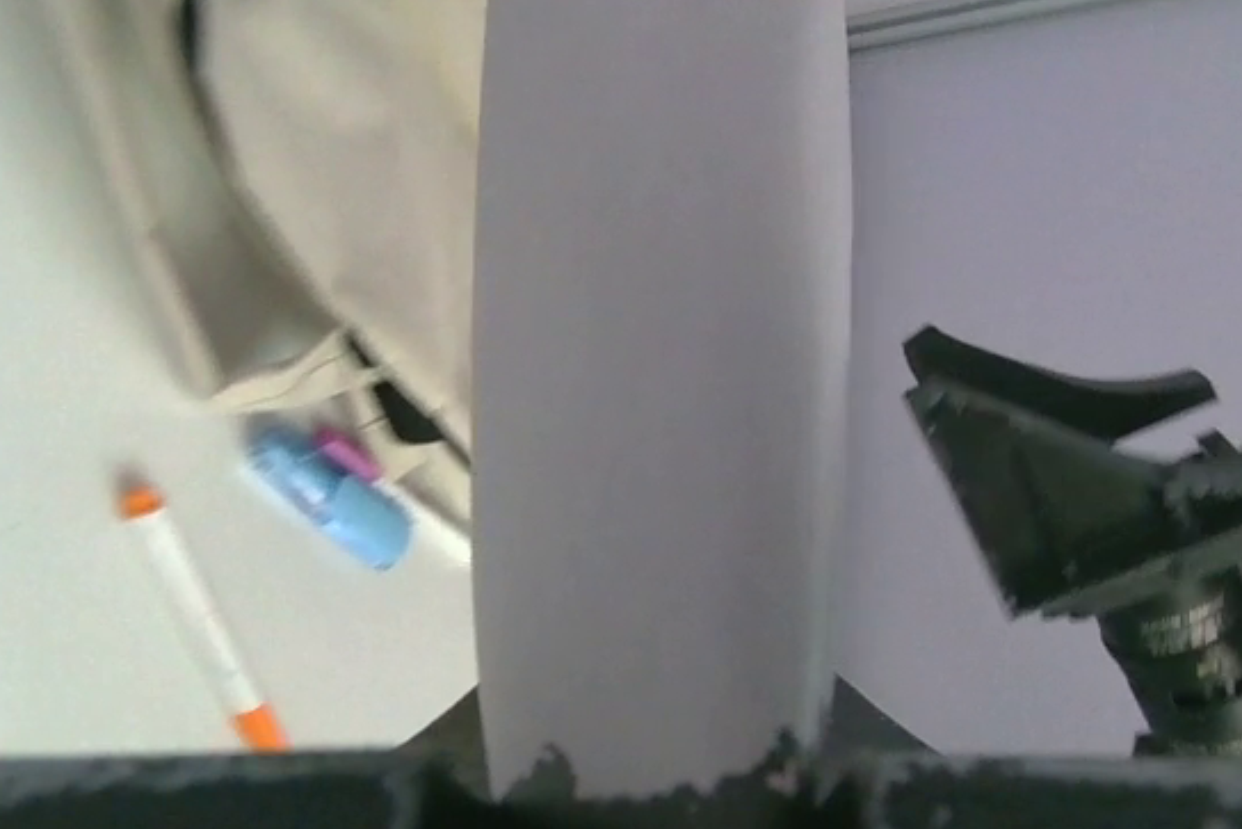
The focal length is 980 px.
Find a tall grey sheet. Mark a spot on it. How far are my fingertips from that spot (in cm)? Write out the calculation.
Where the fingertips would meet: at (672, 567), depth ≈ 14.9 cm
Tall grey sheet: at (658, 309), depth ≈ 6.4 cm
Forward = object depth − fingertip depth = 6.4 − 14.9 = -8.5 cm
Right of the fingertips ≈ 0.0 cm
Down from the fingertips ≈ -2.7 cm
Straight-line distance = √(forward² + right² + down²) = √((-8.5)² + 0.0² + (-2.7)²) = 8.9 cm
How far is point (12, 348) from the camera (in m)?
0.297
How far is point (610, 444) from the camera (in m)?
0.063
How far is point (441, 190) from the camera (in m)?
0.392
